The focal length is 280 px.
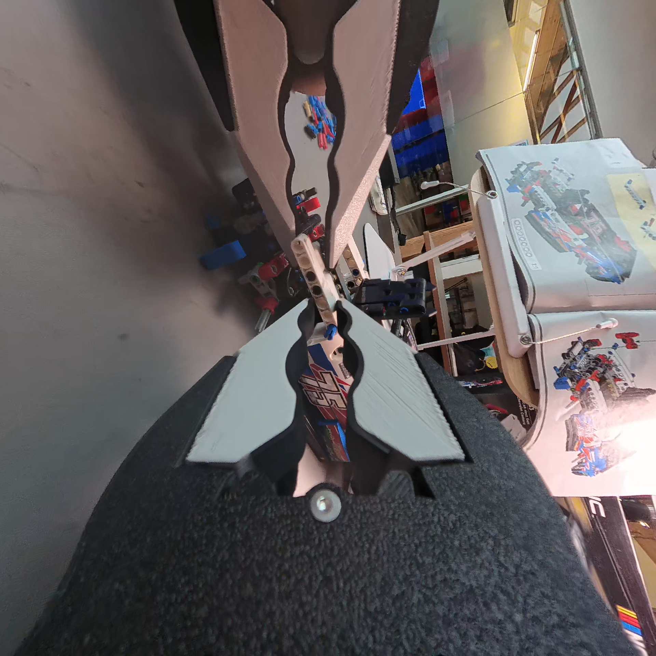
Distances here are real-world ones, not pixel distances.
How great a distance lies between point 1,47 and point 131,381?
111 millimetres

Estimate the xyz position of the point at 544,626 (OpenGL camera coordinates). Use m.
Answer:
(0.030, -0.042, -0.039)

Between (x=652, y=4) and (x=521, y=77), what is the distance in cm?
111.8

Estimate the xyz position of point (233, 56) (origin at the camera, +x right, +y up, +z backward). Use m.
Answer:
(-0.035, 0.100, -0.101)

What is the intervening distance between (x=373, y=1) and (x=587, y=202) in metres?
0.399

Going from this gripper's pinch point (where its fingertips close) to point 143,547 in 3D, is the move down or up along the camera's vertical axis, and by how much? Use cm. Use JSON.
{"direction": "down", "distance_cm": 5.1}

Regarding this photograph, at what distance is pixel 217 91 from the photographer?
10.6cm

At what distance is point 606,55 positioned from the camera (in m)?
3.014

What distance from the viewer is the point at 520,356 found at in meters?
0.309

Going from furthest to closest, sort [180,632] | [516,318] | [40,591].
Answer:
[516,318]
[40,591]
[180,632]

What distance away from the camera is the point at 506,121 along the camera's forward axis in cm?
357.3

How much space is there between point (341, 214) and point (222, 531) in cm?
12.1

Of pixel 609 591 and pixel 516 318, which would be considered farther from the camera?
pixel 609 591

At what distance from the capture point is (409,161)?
171.92 inches

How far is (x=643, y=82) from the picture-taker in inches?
112.82

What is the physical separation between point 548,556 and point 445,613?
0.93 inches

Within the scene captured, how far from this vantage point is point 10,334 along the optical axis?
0.077 meters

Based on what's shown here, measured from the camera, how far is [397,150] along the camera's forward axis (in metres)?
4.403

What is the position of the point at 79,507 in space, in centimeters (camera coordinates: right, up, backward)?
(-7.5, -5.5, -8.4)

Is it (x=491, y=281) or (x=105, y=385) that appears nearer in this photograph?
(x=105, y=385)

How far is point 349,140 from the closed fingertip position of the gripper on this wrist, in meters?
0.075

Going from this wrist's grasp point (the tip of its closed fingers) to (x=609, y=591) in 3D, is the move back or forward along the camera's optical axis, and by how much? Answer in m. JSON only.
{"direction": "forward", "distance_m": 0.213}

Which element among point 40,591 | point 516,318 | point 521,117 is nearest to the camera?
point 40,591

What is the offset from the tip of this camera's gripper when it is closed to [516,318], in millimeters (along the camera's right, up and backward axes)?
(207, -4, -150)

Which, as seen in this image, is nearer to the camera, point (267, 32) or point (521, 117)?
point (267, 32)

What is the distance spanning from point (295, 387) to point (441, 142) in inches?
200.54

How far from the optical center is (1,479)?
7.1cm
